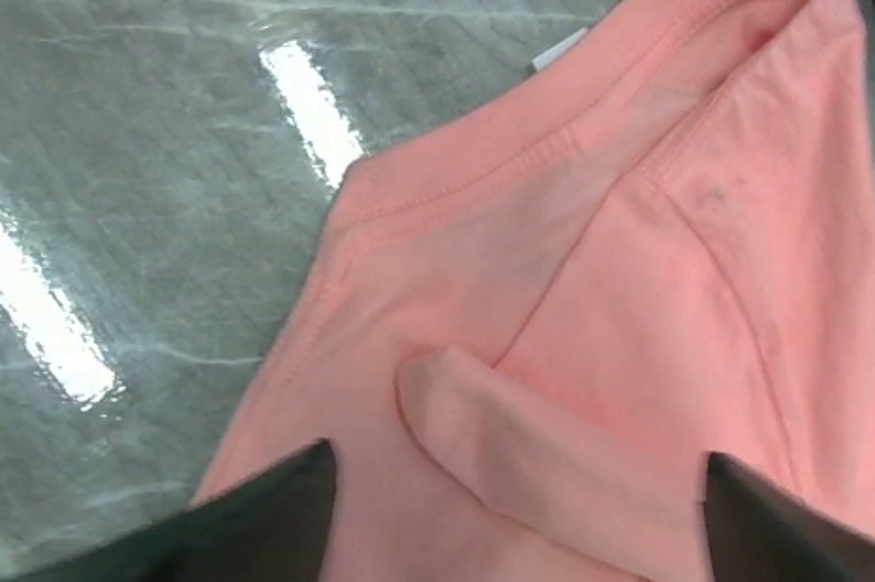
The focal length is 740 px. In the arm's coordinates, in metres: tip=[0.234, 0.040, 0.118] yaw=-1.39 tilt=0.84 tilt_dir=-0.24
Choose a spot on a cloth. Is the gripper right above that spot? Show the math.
Cloth: pixel (635, 269)
Spot straight below the gripper: (402, 394)
Offset right in the picture ≈ 0.088 m
Offset up in the picture ≈ 0.042 m
Picture right, in the arm's axes = (cos(yaw), sin(yaw)) = (cos(-1.39), sin(-1.39)) = (0.180, -0.984)
Picture up, in the arm's axes = (-sin(yaw), cos(yaw)) = (0.984, 0.180)
Move = offset right · picture right + offset up · picture up = 0.088 · (0.180, -0.984) + 0.042 · (0.984, 0.180) = (0.057, -0.079) m
Target = tip + move = (0.234, 0.040) + (0.057, -0.079) = (0.291, -0.039) m
Length of the move = √(0.057² + (-0.079)²) = 0.097 m
Lined up (within 0.02 m)? 0.097 ≥ 0.02, so no
